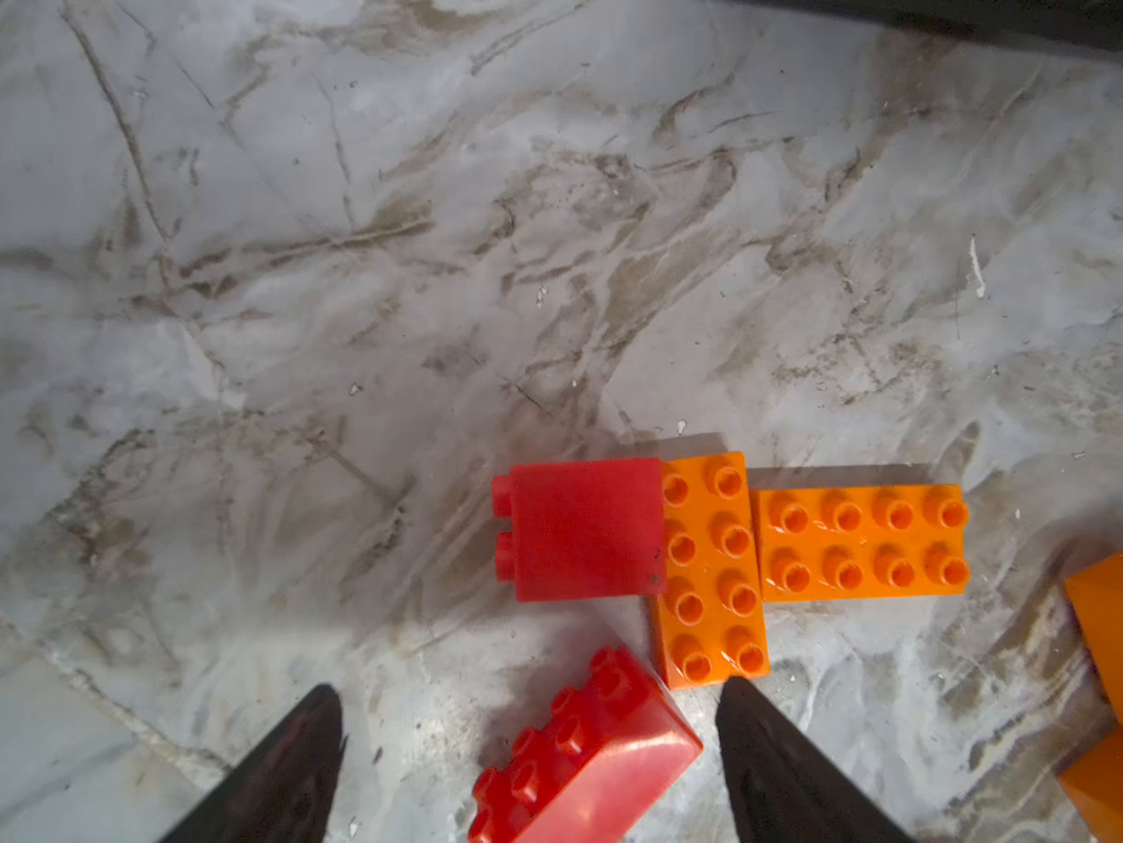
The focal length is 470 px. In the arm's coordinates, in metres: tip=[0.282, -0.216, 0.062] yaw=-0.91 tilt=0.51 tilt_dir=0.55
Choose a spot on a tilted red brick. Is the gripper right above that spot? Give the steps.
Tilted red brick: at (590, 767)
Spot straight below the gripper: (512, 626)
Error right in the image ≈ 0.019 m
Error up in the image ≈ -0.023 m
Image right, in the arm's axes = (cos(yaw), sin(yaw)) = (cos(-0.91), sin(-0.91)) = (0.614, -0.790)
Image up, in the arm's axes = (-sin(yaw), cos(yaw)) = (0.790, 0.614)
Move = error right × image right + error up × image up = 0.019 × (0.614, -0.790) + (-0.023) × (0.790, 0.614) = (-0.007, -0.029) m
New position = tip + move = (0.282, -0.216) + (-0.007, -0.029) = (0.275, -0.245) m
Length of the move = √((-0.007)² + (-0.029)²) = 0.030 m
Lined up (within 0.02 m)? 0.030 ≥ 0.02, so no
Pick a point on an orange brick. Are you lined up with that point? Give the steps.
Orange brick: at (713, 570)
Spot straight below the gripper: (512, 626)
Error right in the image ≈ 0.059 m
Error up in the image ≈ 0.017 m
Image right, in the arm's axes = (cos(yaw), sin(yaw)) = (cos(-0.91), sin(-0.91)) = (0.614, -0.790)
Image up, in the arm's axes = (-sin(yaw), cos(yaw)) = (0.790, 0.614)
Move = error right × image right + error up × image up = 0.059 × (0.614, -0.790) + 0.017 × (0.790, 0.614) = (0.050, -0.036) m
New position = tip + move = (0.282, -0.216) + (0.050, -0.036) = (0.332, -0.252) m
Length of the move = √(0.050² + (-0.036)²) = 0.062 m
Lined up (within 0.02 m)? 0.062 ≥ 0.02, so no
